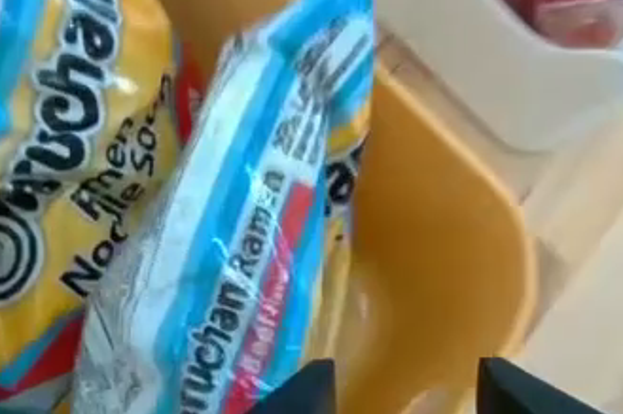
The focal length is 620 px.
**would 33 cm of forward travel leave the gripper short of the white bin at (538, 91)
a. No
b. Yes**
a

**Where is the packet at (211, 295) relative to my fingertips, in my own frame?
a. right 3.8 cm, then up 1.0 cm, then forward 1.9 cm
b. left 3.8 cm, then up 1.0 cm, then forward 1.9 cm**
b

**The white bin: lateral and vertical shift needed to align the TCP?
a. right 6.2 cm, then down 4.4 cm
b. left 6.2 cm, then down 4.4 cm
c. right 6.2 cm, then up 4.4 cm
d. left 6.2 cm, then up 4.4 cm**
c

